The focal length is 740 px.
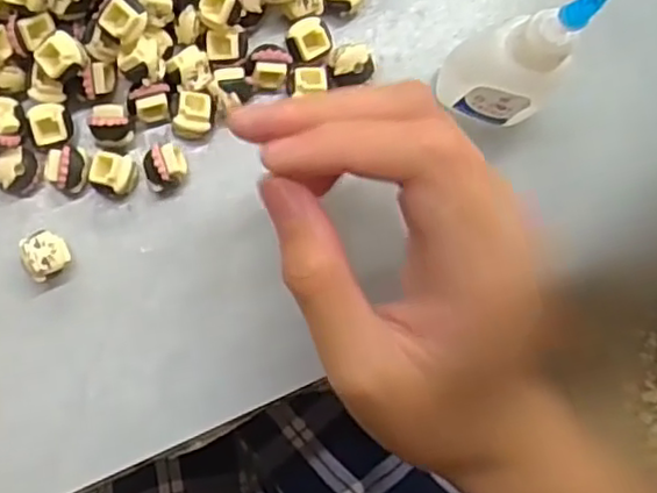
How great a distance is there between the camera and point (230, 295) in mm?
266

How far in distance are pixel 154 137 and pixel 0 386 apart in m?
0.102

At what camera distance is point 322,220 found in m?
0.202

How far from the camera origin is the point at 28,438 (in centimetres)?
25.0

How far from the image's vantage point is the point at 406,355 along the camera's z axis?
208 mm

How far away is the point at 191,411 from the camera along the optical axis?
260 mm

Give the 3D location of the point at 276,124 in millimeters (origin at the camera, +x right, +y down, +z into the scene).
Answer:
(-16, -34, 203)

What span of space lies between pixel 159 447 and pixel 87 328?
0.047 m

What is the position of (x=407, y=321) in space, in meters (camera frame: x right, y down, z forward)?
(0.020, 0.019, 0.211)

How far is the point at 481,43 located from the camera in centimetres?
24.4

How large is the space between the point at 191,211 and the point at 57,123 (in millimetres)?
57

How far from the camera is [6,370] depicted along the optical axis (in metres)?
0.251

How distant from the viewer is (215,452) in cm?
45.3

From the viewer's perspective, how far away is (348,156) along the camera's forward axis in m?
0.187

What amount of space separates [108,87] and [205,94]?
0.115 ft

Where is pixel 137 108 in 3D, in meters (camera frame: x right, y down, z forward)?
(-0.069, -0.049, 0.254)
